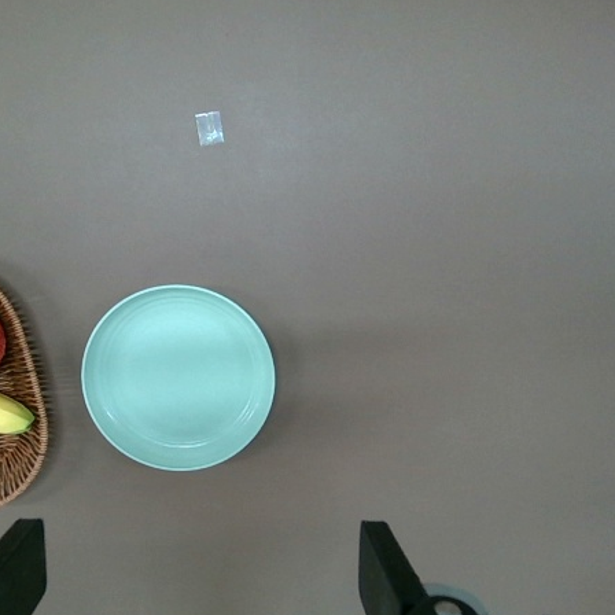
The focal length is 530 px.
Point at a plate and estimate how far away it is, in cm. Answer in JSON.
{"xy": [179, 378], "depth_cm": 56.3}
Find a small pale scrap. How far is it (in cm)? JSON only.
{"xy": [209, 128], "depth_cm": 51.8}
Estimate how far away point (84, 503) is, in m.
0.599
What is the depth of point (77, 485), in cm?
59.4
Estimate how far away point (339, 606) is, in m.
0.620
